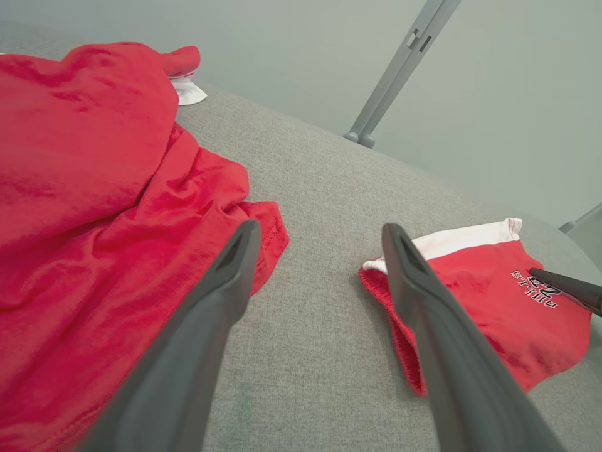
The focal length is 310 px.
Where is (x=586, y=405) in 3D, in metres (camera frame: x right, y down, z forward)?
(0.271, 0.171, 0.270)

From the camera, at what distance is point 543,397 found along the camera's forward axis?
25.3cm

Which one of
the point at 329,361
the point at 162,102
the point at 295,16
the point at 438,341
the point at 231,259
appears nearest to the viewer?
the point at 438,341

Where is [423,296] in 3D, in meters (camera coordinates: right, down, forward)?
(0.030, 0.017, 0.073)

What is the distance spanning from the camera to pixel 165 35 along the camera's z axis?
0.559 metres

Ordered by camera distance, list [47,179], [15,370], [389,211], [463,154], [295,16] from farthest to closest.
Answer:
[463,154], [295,16], [389,211], [47,179], [15,370]

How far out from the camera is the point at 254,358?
0.182 metres

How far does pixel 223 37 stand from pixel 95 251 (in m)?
0.548

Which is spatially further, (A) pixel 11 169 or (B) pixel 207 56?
(B) pixel 207 56

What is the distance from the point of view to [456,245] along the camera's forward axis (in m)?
0.317

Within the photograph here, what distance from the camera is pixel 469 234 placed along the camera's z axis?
0.341 m

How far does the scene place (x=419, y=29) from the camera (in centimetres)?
57.1

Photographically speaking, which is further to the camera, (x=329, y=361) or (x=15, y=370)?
(x=329, y=361)

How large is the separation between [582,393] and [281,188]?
0.352m

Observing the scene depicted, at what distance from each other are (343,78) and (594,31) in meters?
0.541

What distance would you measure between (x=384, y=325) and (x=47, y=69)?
0.324m

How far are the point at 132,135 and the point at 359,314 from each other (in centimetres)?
20.8

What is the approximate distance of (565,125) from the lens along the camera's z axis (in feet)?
2.446

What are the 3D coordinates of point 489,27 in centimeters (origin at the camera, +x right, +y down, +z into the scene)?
(38.0, -40.0, 57.7)

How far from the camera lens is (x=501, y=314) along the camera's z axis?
0.919ft

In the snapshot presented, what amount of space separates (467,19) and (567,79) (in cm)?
31.3

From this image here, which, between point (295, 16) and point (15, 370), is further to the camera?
point (295, 16)

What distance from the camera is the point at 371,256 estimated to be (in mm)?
270
